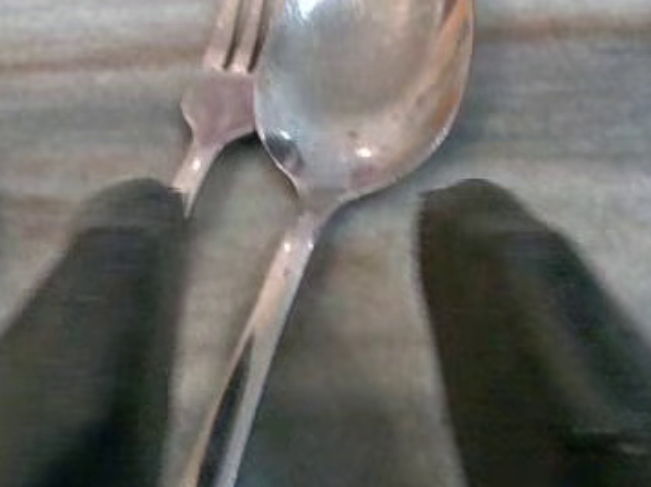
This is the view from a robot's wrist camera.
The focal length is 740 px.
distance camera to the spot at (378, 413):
10.4 cm
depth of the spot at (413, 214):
12.3 cm
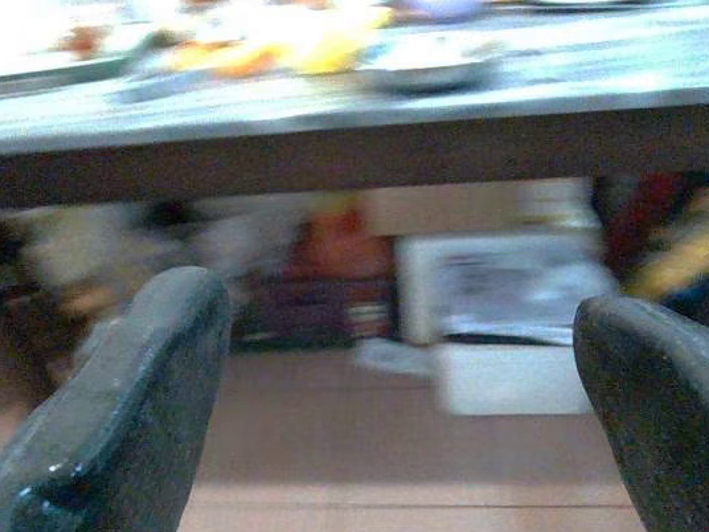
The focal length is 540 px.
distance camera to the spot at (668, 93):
46.2 cm
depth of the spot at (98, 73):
70.9 cm
